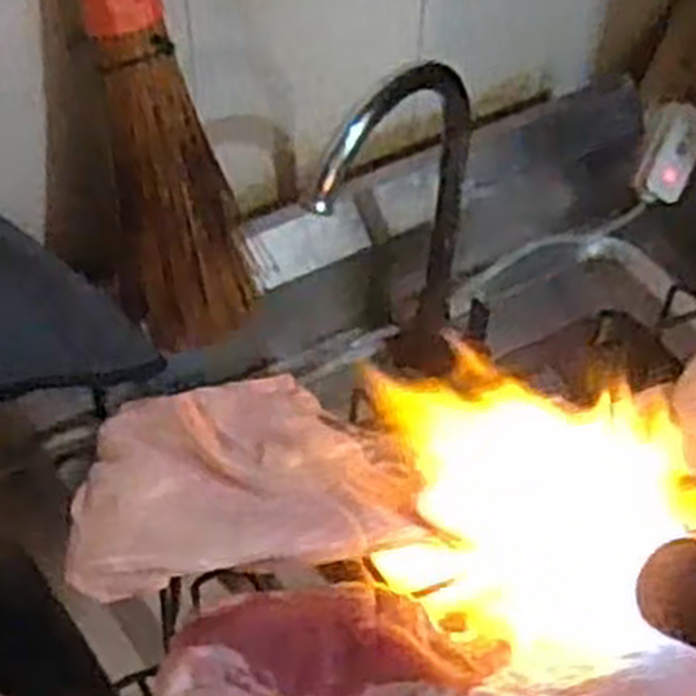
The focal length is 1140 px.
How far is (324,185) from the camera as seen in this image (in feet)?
2.195

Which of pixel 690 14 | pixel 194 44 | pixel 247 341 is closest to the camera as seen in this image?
pixel 194 44

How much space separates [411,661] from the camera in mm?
400

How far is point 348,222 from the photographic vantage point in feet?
2.906

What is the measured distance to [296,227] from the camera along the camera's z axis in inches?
33.99

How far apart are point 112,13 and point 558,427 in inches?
15.06

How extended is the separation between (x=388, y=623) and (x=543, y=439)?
114 mm

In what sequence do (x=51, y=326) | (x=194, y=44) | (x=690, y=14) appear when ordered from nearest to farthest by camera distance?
1. (x=51, y=326)
2. (x=194, y=44)
3. (x=690, y=14)

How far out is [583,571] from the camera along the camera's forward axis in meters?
0.440

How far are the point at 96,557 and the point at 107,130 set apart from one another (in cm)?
39.4

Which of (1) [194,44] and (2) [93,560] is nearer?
(2) [93,560]

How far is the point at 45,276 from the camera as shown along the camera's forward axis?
0.720 meters

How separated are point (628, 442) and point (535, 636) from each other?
9.6 centimetres

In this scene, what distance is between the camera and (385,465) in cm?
47.7

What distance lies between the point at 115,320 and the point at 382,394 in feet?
0.988

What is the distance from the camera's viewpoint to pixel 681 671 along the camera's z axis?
1.260 ft

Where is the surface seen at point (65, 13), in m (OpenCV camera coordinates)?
(-0.173, -0.203, 0.712)

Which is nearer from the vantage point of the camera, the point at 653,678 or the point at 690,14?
the point at 653,678

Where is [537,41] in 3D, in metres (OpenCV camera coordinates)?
(0.158, -0.256, 1.013)

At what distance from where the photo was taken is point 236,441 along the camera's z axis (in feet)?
1.482

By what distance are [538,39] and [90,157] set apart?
1.436ft

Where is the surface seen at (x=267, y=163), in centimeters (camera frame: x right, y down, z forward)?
(-6.5, -14.5, 92.8)

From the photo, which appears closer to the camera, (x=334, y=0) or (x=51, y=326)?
(x=51, y=326)
